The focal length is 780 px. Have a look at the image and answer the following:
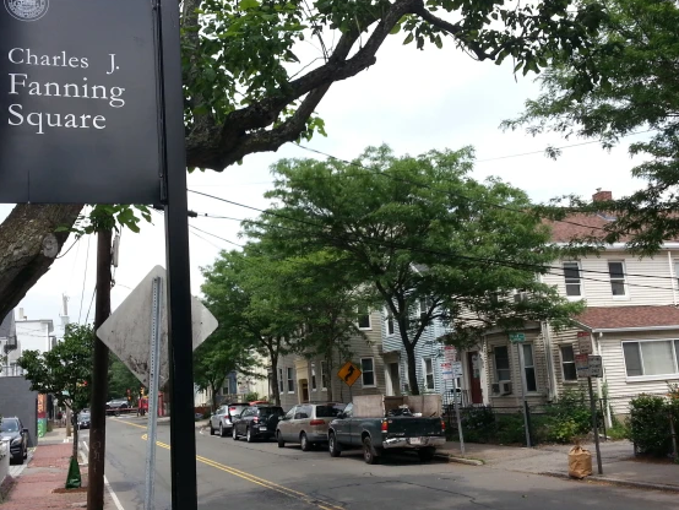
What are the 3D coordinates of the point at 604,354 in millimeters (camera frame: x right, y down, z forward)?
(8883, 3350, 26285)

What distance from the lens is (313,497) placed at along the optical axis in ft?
48.5

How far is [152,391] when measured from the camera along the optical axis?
495cm

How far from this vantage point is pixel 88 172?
4.91 meters

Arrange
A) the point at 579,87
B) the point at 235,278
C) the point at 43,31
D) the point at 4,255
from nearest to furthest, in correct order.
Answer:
the point at 43,31 → the point at 4,255 → the point at 579,87 → the point at 235,278

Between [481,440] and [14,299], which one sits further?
[481,440]

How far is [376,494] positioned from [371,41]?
28.4ft

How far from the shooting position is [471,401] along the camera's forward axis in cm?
3150

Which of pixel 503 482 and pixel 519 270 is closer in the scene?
pixel 503 482

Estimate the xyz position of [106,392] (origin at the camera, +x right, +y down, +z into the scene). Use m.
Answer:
(-4.01, 2.37, 13.28)

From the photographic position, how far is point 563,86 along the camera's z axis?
13.9m

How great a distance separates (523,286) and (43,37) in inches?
764

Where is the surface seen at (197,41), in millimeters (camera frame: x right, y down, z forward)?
(-1521, -2295, 8415)

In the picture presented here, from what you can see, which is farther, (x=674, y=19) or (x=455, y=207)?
(x=455, y=207)

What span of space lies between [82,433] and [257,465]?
104 ft

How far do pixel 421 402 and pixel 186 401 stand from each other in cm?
2084

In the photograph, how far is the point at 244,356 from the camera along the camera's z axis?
48670mm

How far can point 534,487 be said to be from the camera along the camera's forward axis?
49.7 feet

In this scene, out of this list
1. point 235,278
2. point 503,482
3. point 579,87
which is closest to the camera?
point 579,87

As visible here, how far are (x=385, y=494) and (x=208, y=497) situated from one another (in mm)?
3727

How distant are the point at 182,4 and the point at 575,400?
1796cm

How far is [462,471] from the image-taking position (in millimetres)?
18359

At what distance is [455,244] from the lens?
22708mm
